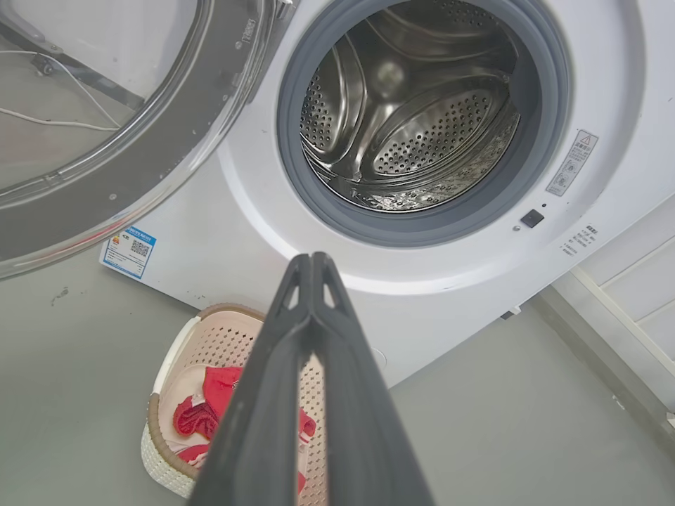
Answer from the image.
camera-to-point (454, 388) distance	937 millimeters.
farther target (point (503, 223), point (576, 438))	Point (576, 438).
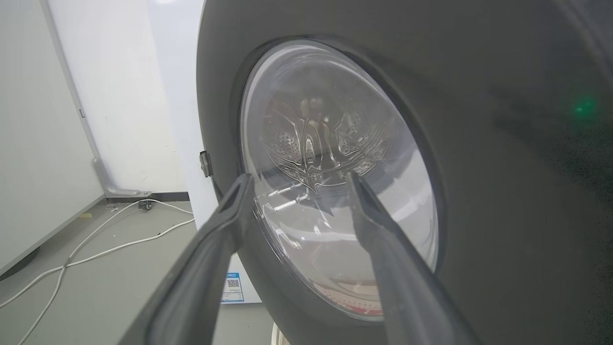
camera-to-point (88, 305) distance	661 millimeters.
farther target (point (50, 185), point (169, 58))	Point (50, 185).
